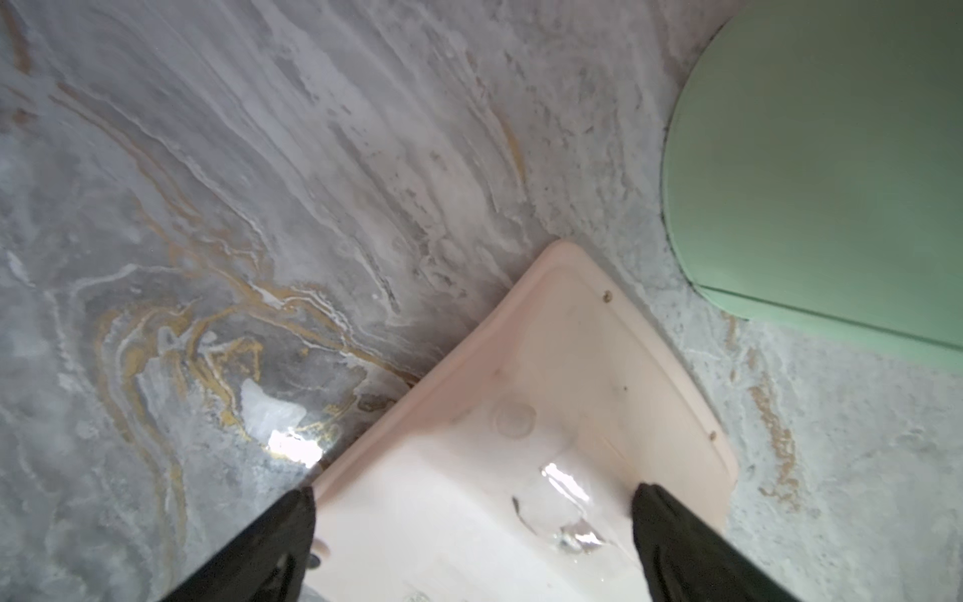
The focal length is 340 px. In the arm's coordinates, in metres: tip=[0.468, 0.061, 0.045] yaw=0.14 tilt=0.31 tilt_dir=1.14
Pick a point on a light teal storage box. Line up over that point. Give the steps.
Light teal storage box: pixel (814, 164)
Spot straight below the gripper: (472, 496)
Offset right in the picture ≈ 0.067 m
Offset up in the picture ≈ 0.081 m
Picture right, in the arm's axes = (cos(yaw), sin(yaw)) = (cos(0.14), sin(0.14)) = (0.990, 0.140)
Picture up, in the arm's axes = (-sin(yaw), cos(yaw)) = (-0.140, 0.990)
Move = offset right × picture right + offset up × picture up = 0.067 × (0.990, 0.140) + 0.081 × (-0.140, 0.990) = (0.055, 0.090) m
Goal = tip + move = (0.468, 0.061) + (0.055, 0.090) = (0.523, 0.151) m
Distance to move = √(0.055² + 0.090²) = 0.105 m
Lined up already (within 0.02 m)? 0.105 ≥ 0.02, so no
